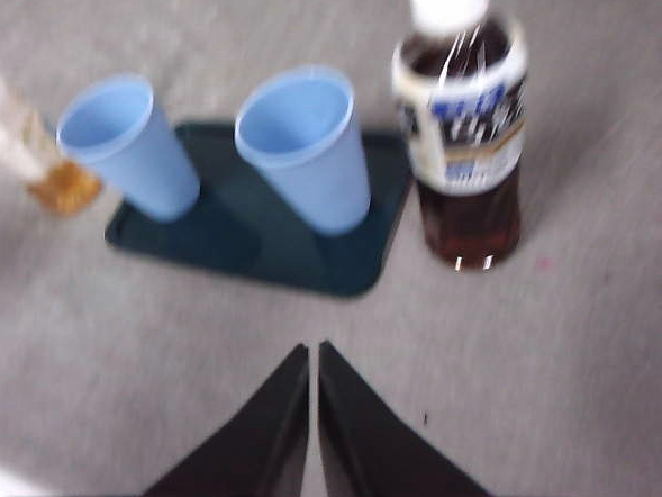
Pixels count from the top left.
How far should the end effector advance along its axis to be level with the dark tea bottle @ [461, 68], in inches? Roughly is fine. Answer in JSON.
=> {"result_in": 5}
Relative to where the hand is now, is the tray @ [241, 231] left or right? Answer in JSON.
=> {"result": "left"}
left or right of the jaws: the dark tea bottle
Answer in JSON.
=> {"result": "right"}
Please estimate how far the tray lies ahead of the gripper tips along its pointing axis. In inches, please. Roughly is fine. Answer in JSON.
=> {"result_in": 12}
